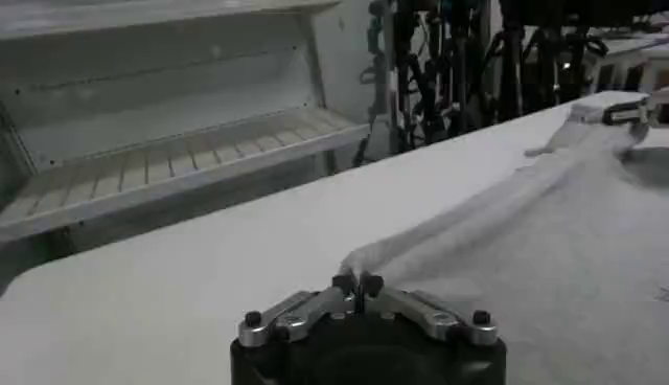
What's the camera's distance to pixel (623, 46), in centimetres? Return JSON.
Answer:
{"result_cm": 145.4}
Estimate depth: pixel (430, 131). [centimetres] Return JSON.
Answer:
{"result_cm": 115.5}
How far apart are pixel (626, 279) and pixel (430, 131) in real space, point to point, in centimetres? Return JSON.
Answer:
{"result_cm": 90.7}
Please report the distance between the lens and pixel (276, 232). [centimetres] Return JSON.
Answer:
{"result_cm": 43.7}
